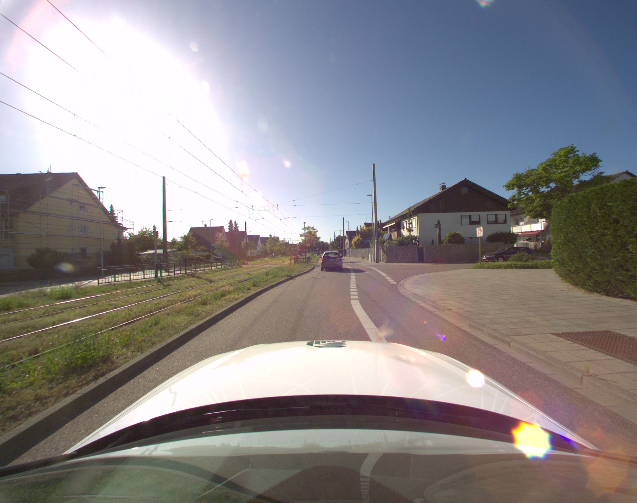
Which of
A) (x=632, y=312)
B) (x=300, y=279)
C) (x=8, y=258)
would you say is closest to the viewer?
(x=632, y=312)

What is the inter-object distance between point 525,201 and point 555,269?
8237mm

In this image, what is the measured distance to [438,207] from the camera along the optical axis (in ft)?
97.0

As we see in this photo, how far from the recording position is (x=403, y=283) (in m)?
10.8

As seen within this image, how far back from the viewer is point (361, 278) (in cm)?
1282

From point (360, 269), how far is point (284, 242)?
55.8 metres

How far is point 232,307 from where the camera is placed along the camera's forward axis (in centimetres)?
634

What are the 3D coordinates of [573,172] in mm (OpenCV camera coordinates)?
(13266, -4042, 12610)

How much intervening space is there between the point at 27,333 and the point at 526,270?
61.2ft

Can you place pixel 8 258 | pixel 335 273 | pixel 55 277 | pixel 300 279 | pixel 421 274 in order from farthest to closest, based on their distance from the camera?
pixel 8 258, pixel 55 277, pixel 335 273, pixel 421 274, pixel 300 279

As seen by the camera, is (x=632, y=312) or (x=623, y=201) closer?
(x=632, y=312)

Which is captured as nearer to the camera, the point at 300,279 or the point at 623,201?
the point at 623,201

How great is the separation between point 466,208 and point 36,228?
47.5 m

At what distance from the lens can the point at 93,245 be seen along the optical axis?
3048 centimetres

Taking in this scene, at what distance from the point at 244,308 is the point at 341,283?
5.69 meters

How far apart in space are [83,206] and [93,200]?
76.0 inches

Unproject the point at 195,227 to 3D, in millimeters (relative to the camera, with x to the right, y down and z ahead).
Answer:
(-35041, -6063, 65732)

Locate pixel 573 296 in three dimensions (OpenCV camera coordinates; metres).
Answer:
(6.43, 1.18, 6.11)

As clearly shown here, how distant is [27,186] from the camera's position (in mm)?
25672

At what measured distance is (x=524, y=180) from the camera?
46.2 ft

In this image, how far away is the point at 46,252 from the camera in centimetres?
2068

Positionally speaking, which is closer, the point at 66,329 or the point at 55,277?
the point at 66,329

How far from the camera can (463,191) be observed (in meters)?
29.6
